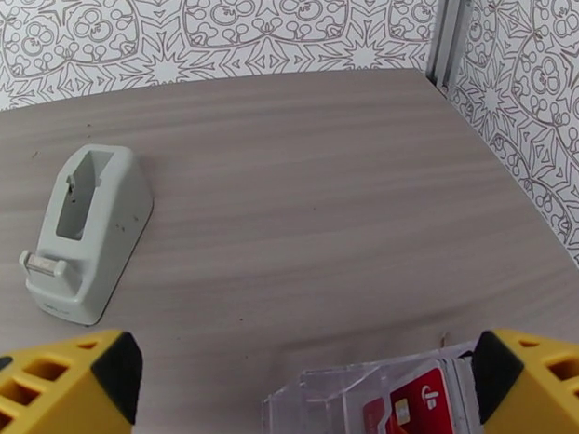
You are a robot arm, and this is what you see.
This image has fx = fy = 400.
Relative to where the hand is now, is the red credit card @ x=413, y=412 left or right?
right
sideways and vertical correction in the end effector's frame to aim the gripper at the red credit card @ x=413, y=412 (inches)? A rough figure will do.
1 right, 2 down
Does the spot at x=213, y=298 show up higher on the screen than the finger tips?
yes
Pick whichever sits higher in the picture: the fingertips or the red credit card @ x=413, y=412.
the fingertips
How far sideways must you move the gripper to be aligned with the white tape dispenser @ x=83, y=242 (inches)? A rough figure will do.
5 left
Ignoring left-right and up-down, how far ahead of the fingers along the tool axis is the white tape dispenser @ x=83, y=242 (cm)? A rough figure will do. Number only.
9
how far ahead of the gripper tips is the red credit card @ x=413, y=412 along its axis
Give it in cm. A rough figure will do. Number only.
1
